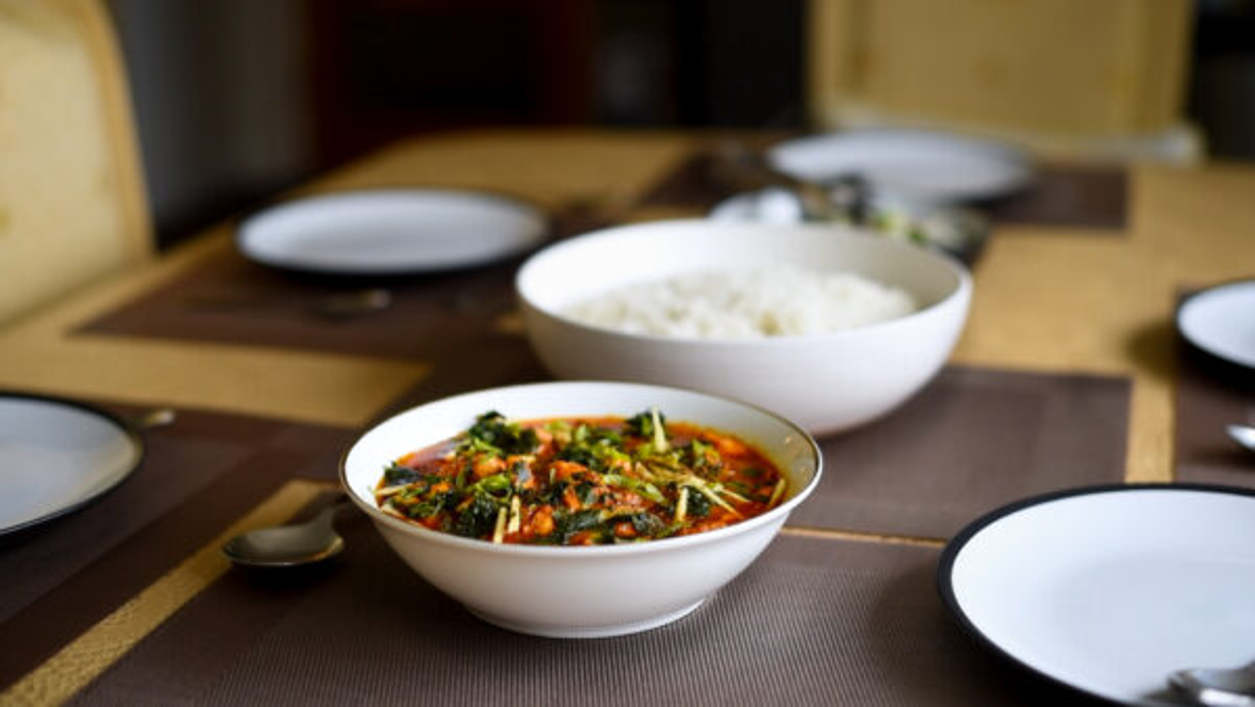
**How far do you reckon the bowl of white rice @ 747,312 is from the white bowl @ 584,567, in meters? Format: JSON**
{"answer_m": 0.30}

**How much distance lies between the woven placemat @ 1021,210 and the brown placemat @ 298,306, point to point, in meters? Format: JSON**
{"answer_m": 0.58}

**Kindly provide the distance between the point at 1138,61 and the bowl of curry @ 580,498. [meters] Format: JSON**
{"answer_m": 1.41}

